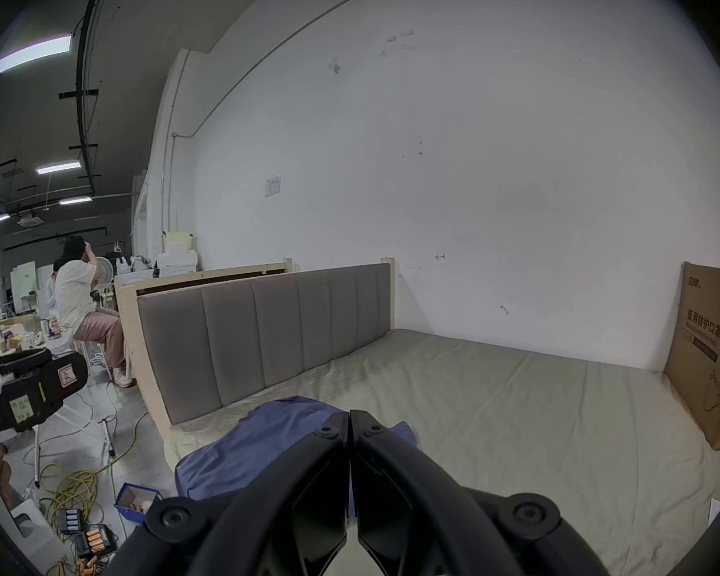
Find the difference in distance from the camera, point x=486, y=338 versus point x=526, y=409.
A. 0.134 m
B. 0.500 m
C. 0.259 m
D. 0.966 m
B
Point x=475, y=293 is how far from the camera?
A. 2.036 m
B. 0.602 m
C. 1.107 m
C
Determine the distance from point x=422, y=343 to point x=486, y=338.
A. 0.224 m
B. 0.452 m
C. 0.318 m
C
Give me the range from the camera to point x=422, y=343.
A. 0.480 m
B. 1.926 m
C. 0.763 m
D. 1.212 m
D
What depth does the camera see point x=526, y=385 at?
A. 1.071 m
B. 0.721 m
B
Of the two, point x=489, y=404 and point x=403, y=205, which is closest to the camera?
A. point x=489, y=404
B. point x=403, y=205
A
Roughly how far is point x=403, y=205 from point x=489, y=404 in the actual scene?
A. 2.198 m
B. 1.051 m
B
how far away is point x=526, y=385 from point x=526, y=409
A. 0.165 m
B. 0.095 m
A
